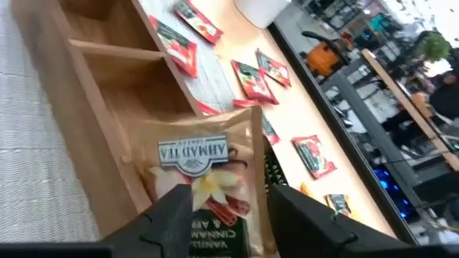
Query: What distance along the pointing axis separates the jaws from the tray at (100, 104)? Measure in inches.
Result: about 1.5 inches
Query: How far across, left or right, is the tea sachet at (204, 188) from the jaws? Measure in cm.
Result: 1.1 centimeters left
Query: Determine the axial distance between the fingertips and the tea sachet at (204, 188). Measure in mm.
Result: about 8 millimeters
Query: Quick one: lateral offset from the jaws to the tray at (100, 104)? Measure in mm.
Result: 66 millimeters left
